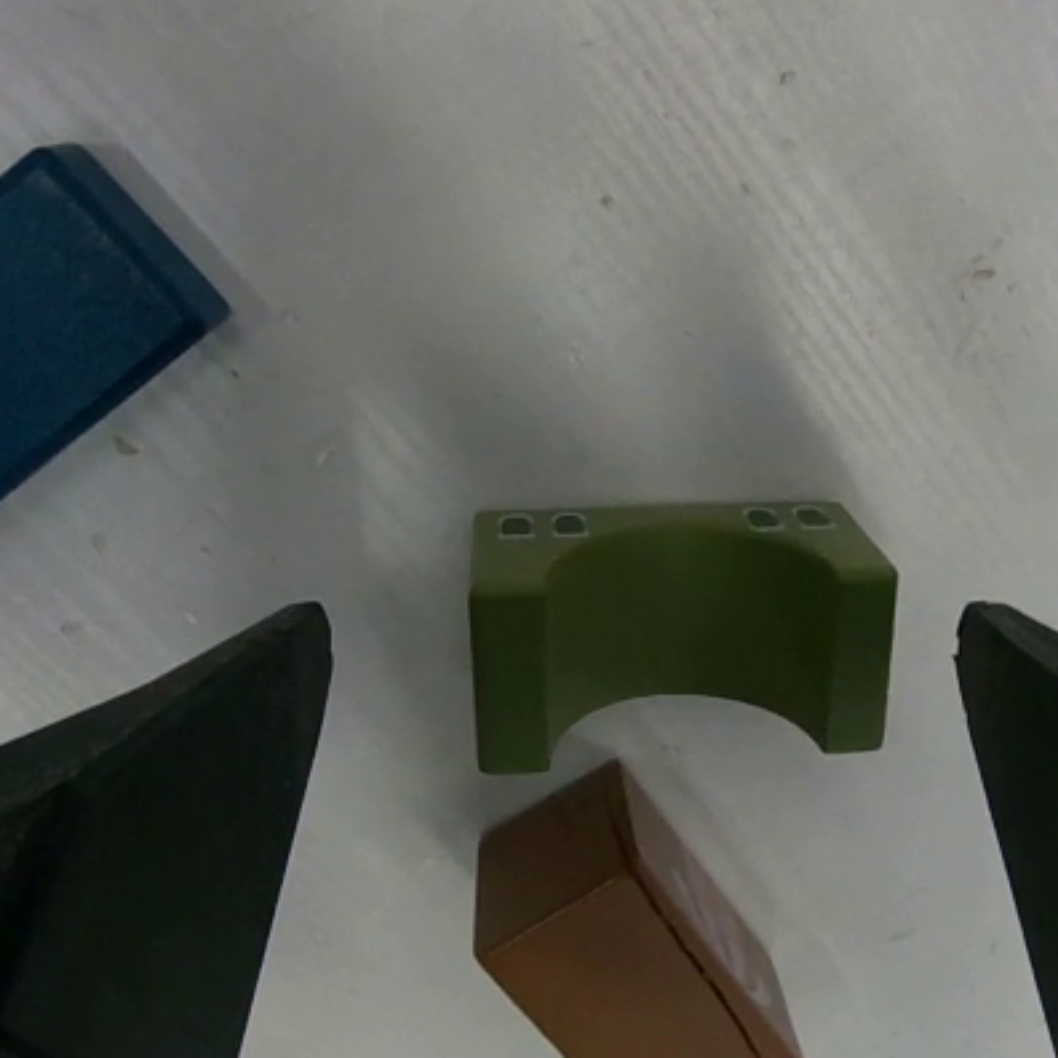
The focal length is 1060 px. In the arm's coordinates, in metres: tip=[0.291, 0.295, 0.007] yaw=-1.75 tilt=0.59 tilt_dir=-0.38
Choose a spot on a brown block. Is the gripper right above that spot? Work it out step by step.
Brown block: pixel (613, 939)
Where the gripper would land: (644, 582)
Gap right in the image: about -0.007 m
Gap up in the image: about -0.053 m
Image right, in the arm's axes = (cos(yaw), sin(yaw)) = (cos(-1.75), sin(-1.75)) = (-0.178, -0.984)
Image up, in the arm's axes = (-sin(yaw), cos(yaw)) = (0.984, -0.178)
Move = gap right * image right + gap up * image up = -0.007 * (-0.178, -0.984) + (-0.053) * (0.984, -0.178) = (-0.051, 0.016) m
New position = tip + move = (0.291, 0.295) + (-0.051, 0.016) = (0.240, 0.311) m
Length of the move = sqrt((-0.051)^2 + 0.016^2) = 0.053 m
Lined up (within 0.02 m)? 0.053 >= 0.02, so no
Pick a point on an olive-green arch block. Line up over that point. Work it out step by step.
Olive-green arch block: pixel (760, 605)
Where the gripper would land: (644, 582)
Gap right in the image: about 0.017 m
Gap up in the image: about -0.004 m
Image right, in the arm's axes = (cos(yaw), sin(yaw)) = (cos(-1.75), sin(-1.75)) = (-0.178, -0.984)
Image up, in the arm's axes = (-sin(yaw), cos(yaw)) = (0.984, -0.178)
Move = gap right * image right + gap up * image up = 0.017 * (-0.178, -0.984) + (-0.004) * (0.984, -0.178) = (-0.007, -0.016) m
New position = tip + move = (0.291, 0.295) + (-0.007, -0.016) = (0.284, 0.279) m
Length of the move = sqrt((-0.007)^2 + (-0.016)^2) = 0.017 m
Lined up before the move (within 0.02 m)? 0.017 < 0.02, so yes
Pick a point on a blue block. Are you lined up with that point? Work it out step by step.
Blue block: pixel (46, 300)
Where the gripper would land: (644, 582)
Gap right in the image: about -0.077 m
Gap up in the image: about 0.043 m
Image right, in the arm's axes = (cos(yaw), sin(yaw)) = (cos(-1.75), sin(-1.75)) = (-0.178, -0.984)
Image up, in the arm's axes = (-sin(yaw), cos(yaw)) = (0.984, -0.178)
Move = gap right * image right + gap up * image up = -0.077 * (-0.178, -0.984) + 0.043 * (0.984, -0.178) = (0.056, 0.068) m
New position = tip + move = (0.291, 0.295) + (0.056, 0.068) = (0.347, 0.363) m
Length of the move = sqrt(0.056^2 + 0.068^2) = 0.088 m
Lined up (within 0.02 m)? 0.088 >= 0.02, so no
